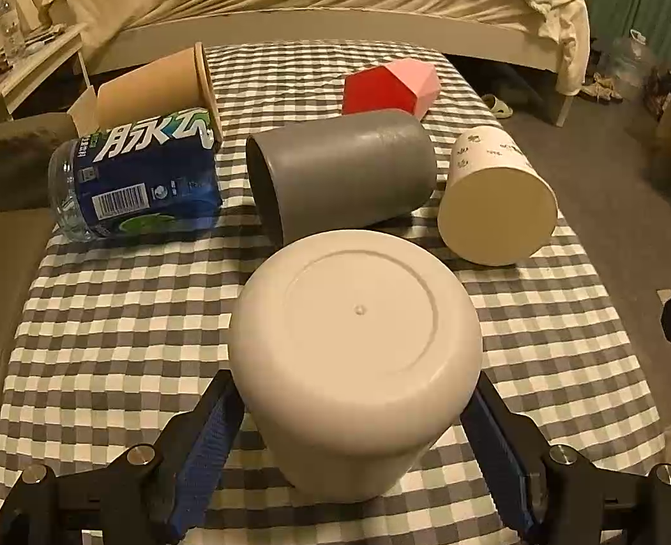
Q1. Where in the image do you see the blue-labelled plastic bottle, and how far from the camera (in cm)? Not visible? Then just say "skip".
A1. (139, 182), 20.4 cm

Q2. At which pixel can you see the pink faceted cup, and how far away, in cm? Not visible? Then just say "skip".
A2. (391, 89), 27.3 cm

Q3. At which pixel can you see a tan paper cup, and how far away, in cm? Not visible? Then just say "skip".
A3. (155, 86), 23.8 cm

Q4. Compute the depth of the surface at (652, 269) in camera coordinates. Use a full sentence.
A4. The distance from the camera to the surface at (652, 269) is 92.3 cm.

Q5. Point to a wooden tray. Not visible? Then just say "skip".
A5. skip

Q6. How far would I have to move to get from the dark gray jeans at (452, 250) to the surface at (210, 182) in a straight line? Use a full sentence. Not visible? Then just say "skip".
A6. skip

